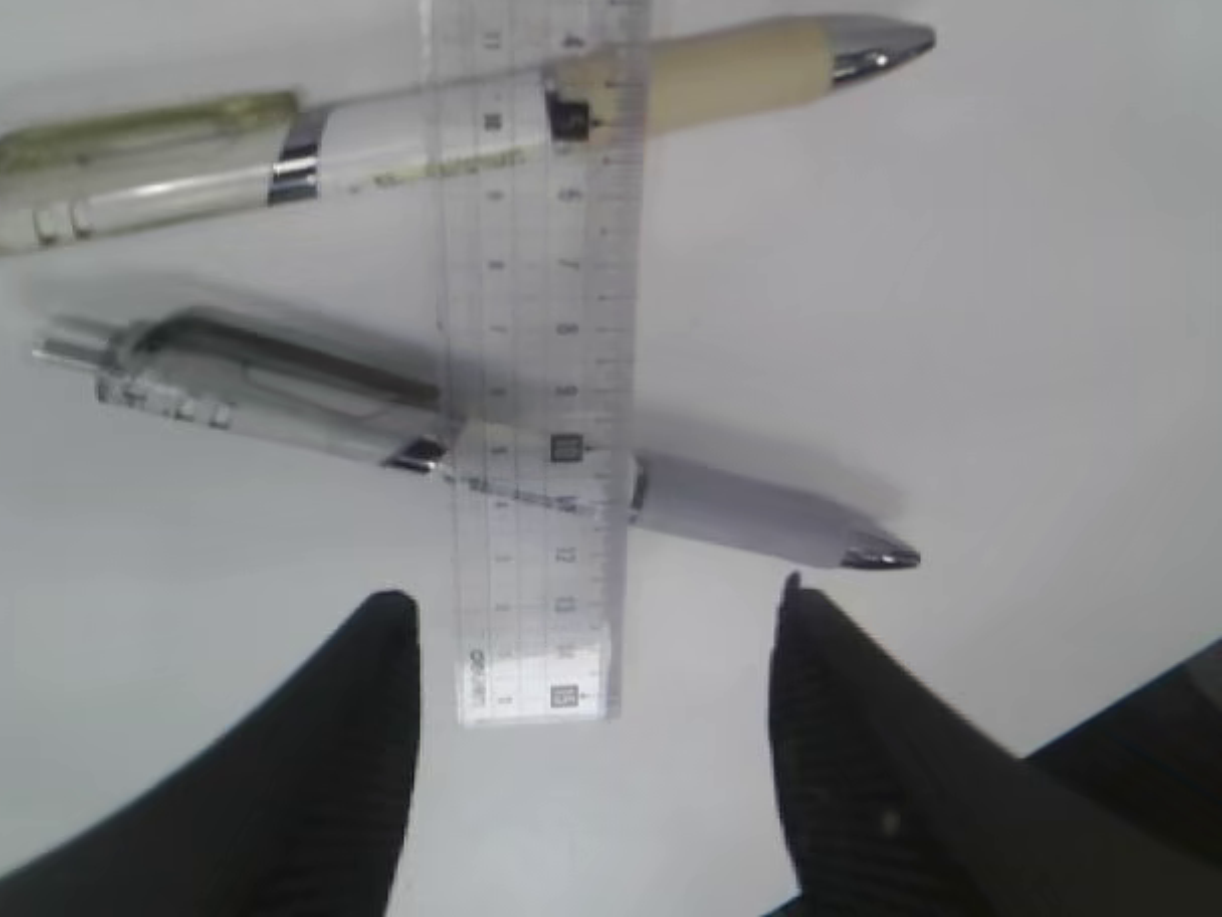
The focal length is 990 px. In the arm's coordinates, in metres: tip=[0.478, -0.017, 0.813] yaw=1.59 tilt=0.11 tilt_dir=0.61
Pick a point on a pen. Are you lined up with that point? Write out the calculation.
Pen: at (77, 181)
Spot straight below the gripper: (577, 466)
Gap right in the image ≈ -0.067 m
Gap up in the image ≈ 0.048 m
Image right, in the arm's axes = (cos(yaw), sin(yaw)) = (cos(1.59), sin(1.59)) = (-0.019, 1.000)
Image up, in the arm's axes = (-sin(yaw), cos(yaw)) = (-1.000, -0.019)
Move = gap right · image right + gap up · image up = -0.067 · (-0.019, 1.000) + 0.048 · (-1.000, -0.019) = (-0.047, -0.068) m
Target = tip + move = (0.478, -0.017) + (-0.047, -0.068) = (0.431, -0.085) m
Length of the move = √((-0.047)² + (-0.068)²) = 0.083 m
Lined up (within 0.02 m)? 0.083 ≥ 0.02, so no
